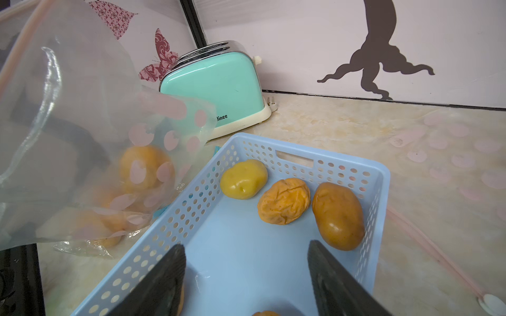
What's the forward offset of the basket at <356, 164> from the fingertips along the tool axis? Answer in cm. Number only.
14.5

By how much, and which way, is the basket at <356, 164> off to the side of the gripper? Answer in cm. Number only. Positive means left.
-14.6

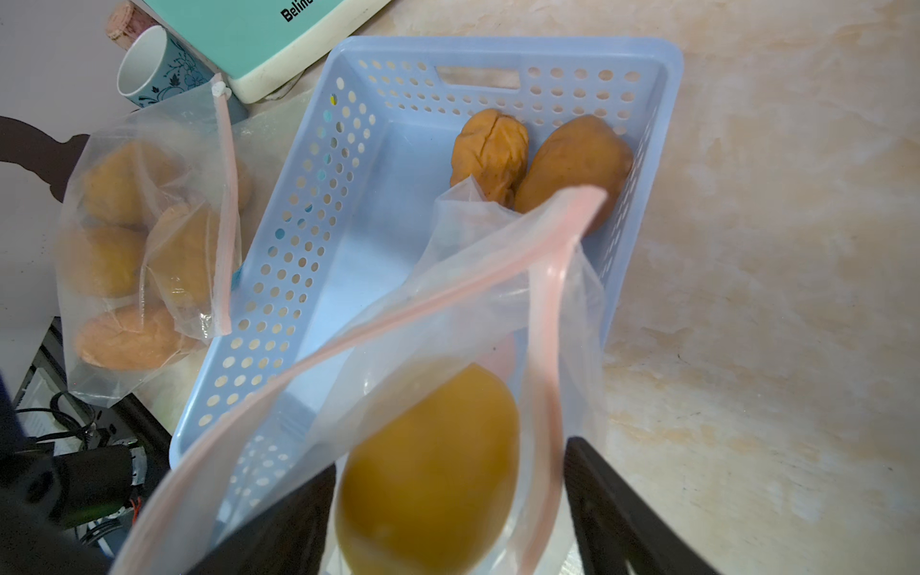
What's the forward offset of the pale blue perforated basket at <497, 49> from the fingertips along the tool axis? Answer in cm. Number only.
19.1

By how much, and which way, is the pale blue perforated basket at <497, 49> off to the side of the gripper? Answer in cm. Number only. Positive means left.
-3.0

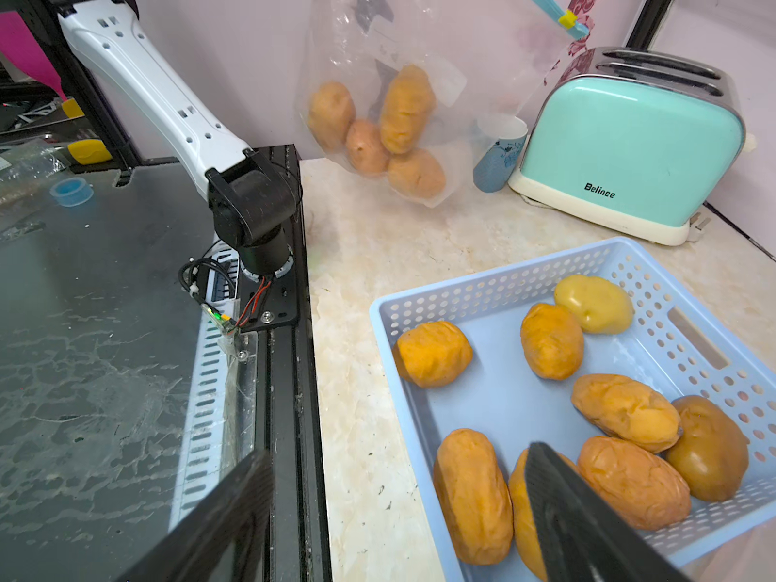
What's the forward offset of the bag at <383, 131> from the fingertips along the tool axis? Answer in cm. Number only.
40.3

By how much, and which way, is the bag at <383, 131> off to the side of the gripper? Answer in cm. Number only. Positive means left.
+2.5

